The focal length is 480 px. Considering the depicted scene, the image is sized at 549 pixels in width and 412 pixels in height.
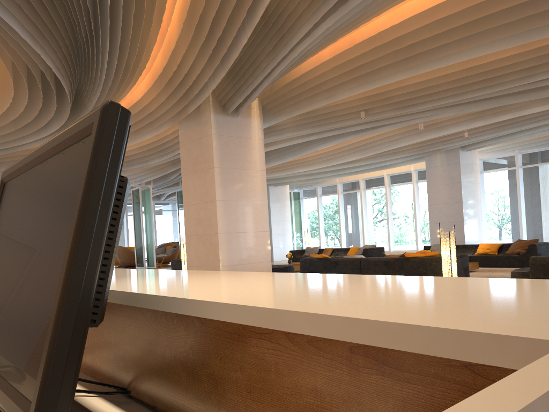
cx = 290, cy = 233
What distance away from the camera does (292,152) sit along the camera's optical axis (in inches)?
571

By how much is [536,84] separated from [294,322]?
9.54 meters

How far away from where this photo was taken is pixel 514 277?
774cm

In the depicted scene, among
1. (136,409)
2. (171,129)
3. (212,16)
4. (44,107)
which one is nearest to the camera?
(136,409)

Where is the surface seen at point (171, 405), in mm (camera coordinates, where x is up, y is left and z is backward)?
(-262, 181, -724)

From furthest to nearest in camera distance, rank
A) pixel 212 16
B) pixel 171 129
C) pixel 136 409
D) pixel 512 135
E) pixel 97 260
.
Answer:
pixel 512 135, pixel 171 129, pixel 212 16, pixel 136 409, pixel 97 260

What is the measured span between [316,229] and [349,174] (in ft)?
15.5

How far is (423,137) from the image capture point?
12.9 metres

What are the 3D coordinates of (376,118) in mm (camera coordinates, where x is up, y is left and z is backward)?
(2436, -1802, -10062)

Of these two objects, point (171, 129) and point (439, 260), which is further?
point (171, 129)

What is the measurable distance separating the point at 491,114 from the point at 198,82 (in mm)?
7026

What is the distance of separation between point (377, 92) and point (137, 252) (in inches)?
506

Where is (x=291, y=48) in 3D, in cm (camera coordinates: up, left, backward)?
(235, -1, -603)

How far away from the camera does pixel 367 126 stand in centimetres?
1094

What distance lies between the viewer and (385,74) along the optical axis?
7.56 m

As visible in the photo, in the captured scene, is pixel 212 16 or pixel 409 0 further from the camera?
pixel 409 0

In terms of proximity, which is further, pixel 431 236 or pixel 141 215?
pixel 141 215

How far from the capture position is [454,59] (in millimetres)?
6961

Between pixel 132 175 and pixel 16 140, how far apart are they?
7.34 metres

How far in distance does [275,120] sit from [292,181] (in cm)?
1062

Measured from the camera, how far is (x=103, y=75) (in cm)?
678

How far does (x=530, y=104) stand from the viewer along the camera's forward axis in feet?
34.1

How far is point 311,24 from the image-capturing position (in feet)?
17.9
